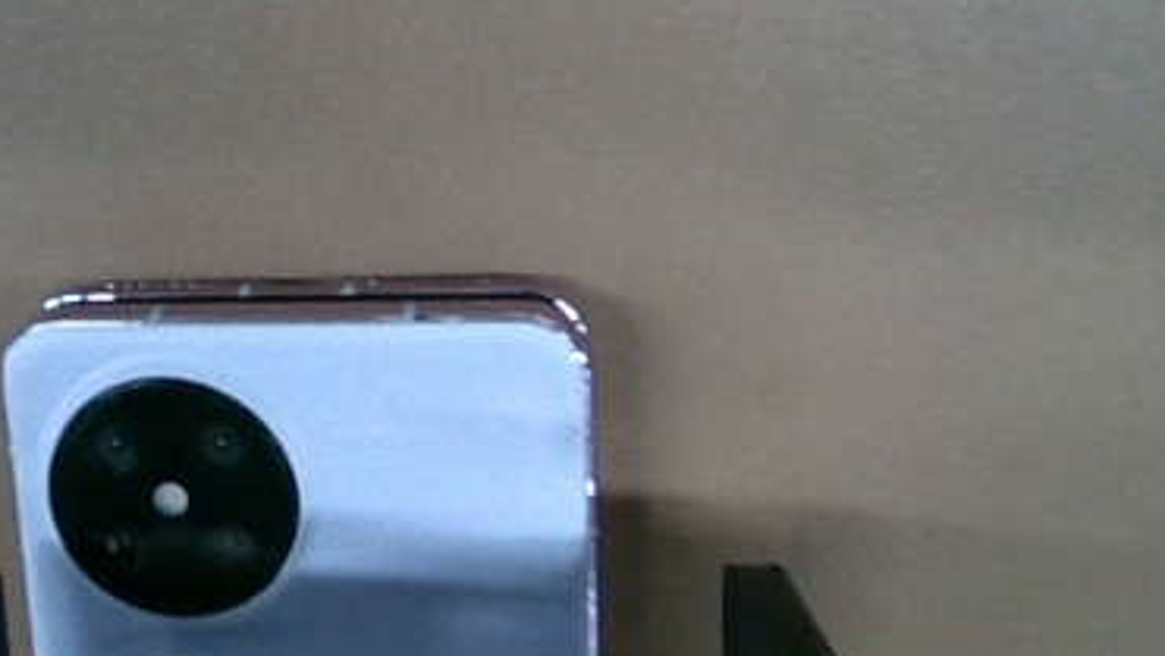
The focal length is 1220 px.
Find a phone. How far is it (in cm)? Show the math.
Position in the image: (303, 497)
Edges: (29, 594), (594, 585)
Apparent size = sqrt((594 - 29)**2 + (594 - 585)**2) = 565 px
Actual size ~ 7.1 cm
Depth = focal length * actual size / apparent size = 1220 * 7.1 / 565 = 15.3 cm
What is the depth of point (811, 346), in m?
0.156
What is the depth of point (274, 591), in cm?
14.8
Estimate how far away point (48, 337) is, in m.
0.147
